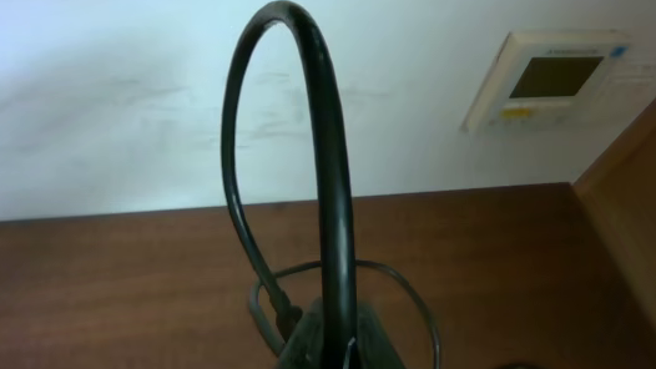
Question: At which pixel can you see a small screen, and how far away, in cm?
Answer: (x=554, y=77), 39 cm

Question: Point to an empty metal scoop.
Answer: This photo doesn't show any empty metal scoop.

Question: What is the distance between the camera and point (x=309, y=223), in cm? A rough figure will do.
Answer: Looks like 52 cm.

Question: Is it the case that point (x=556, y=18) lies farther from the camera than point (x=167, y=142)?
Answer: no

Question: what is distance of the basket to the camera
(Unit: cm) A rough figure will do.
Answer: I don't see any basket in this image.

